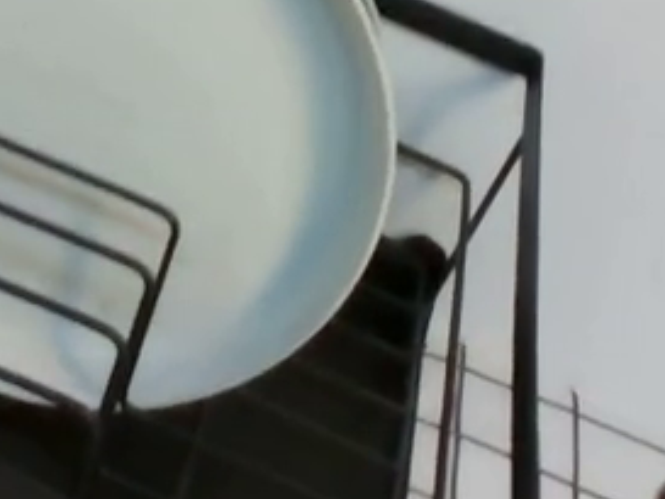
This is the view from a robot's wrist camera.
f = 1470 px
Query: Distance of pixel <310, 378> from the lens?
Result: approximately 20.3 in
Query: Distance of pixel <459, 453> from the lens?
Result: approximately 21.0 in
Query: Distance of pixel <130, 234> from the lens?
Result: approximately 16.8 in
Query: Distance of pixel <568, 32> from the lens?
Result: approximately 20.4 in
Query: Distance of pixel <222, 451> from the lens?
Result: approximately 18.5 in
Query: Distance of pixel <274, 40> from the lens?
Result: approximately 15.7 in
Query: How far back from the lens is pixel <641, 27>?
Result: approximately 20.3 in
